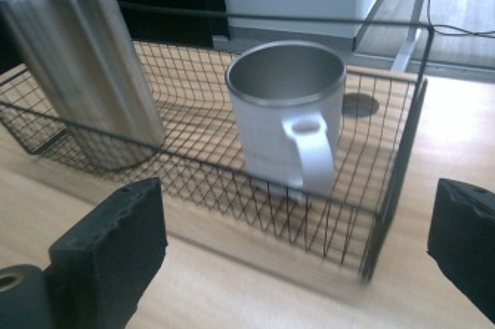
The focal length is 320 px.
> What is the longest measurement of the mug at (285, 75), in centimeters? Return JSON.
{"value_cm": 11.3}
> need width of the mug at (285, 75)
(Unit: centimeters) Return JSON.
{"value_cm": 7.3}
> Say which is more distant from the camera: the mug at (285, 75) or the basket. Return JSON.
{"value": "basket"}
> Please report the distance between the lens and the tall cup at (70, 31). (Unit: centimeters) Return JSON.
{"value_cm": 23.5}
